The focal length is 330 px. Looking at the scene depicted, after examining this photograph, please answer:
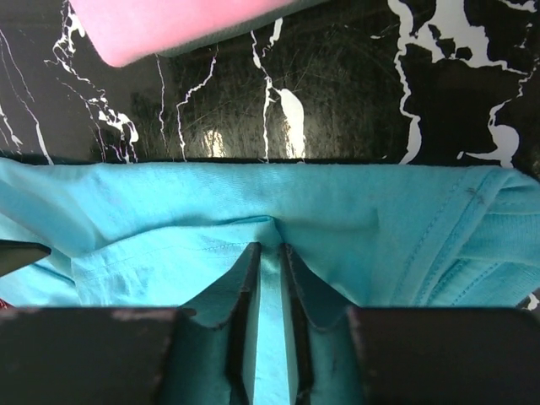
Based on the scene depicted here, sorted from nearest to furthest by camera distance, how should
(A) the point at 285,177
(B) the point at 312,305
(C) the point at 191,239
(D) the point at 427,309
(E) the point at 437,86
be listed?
1. (D) the point at 427,309
2. (B) the point at 312,305
3. (E) the point at 437,86
4. (A) the point at 285,177
5. (C) the point at 191,239

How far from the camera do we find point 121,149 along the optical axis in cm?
18.9

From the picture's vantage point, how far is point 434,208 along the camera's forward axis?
10.7cm

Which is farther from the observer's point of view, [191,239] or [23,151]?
[23,151]

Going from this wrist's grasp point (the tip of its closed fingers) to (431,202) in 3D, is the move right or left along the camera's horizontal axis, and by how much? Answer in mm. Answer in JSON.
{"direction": "right", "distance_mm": 53}

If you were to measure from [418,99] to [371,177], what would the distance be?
0.029m

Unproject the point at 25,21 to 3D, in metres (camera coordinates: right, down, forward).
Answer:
(-0.139, -0.104, 0.184)

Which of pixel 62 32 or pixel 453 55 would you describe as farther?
pixel 62 32

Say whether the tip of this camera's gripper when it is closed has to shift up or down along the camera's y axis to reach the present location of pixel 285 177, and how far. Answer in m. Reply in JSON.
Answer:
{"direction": "up", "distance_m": 0.031}

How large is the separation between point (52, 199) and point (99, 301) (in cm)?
8.0

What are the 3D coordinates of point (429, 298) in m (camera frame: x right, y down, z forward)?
(0.056, 0.033, 0.119)

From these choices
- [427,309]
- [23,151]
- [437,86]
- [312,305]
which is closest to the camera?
[427,309]

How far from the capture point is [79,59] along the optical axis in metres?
0.174

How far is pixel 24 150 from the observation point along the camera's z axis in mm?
246

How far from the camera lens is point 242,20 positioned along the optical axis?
0.086m

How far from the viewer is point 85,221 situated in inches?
8.84

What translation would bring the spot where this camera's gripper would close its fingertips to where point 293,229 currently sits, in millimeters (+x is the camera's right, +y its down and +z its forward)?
(10, -10, -10)

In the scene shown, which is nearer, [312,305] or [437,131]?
[312,305]

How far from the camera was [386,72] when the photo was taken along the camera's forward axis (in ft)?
0.346

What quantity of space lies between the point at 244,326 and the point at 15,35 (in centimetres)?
22.7

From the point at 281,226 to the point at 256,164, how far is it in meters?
0.029

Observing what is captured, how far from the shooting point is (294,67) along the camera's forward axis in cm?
12.0

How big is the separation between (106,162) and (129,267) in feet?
0.220

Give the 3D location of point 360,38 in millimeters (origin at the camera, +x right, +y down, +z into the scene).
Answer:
(28, -54, 105)

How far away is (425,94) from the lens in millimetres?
103

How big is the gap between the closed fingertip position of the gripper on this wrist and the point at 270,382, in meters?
0.093
